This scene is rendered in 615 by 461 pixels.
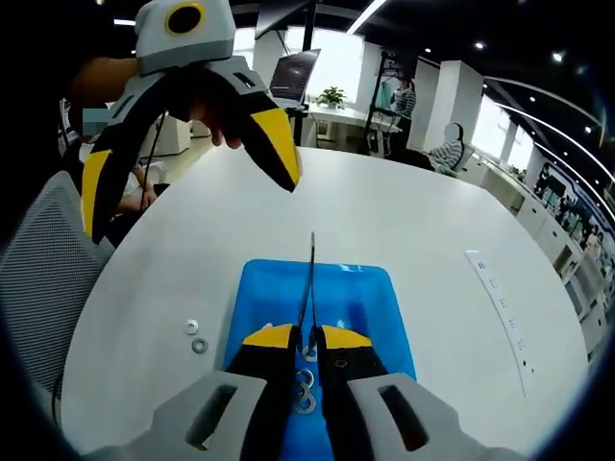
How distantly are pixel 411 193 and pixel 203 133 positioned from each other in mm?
4074

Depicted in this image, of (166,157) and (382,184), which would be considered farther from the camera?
(166,157)

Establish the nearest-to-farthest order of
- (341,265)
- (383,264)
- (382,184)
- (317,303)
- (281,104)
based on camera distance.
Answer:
(341,265)
(317,303)
(383,264)
(382,184)
(281,104)

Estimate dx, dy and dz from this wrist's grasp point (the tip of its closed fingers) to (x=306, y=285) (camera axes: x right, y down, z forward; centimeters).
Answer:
(-0.7, -1.7, 5.0)

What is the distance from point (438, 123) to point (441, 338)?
4349 millimetres

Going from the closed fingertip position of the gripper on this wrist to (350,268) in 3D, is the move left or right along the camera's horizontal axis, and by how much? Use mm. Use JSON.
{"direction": "right", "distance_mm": 31}

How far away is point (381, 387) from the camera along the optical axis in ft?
0.17

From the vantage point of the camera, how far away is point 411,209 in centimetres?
37.5

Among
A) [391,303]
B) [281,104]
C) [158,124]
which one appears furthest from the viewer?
[158,124]

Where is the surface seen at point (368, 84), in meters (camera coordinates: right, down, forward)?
(1.189, -3.016, 3.110)

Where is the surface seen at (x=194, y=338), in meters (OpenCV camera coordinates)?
(-0.103, 0.094, 0.145)

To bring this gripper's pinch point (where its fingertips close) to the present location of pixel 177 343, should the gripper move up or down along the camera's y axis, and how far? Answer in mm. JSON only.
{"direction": "down", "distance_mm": 37}

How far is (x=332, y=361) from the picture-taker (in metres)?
0.07

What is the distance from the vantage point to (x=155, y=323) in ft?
0.47

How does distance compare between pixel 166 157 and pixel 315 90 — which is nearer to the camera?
pixel 166 157

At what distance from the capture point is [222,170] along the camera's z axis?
1.356 feet

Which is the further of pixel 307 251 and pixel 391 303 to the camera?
pixel 307 251

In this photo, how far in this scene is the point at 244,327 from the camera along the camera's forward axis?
132 mm

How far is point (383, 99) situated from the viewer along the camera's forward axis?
136.0 cm

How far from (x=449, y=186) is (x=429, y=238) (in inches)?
15.91

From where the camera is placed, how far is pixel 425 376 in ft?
0.44

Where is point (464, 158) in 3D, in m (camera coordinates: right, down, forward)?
(1.643, -0.801, 1.567)

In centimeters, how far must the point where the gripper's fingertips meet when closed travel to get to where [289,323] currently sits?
5.6

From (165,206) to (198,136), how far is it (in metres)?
4.03

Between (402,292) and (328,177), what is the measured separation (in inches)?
11.91

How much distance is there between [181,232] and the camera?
246 millimetres

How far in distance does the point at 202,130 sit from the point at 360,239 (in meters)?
4.14
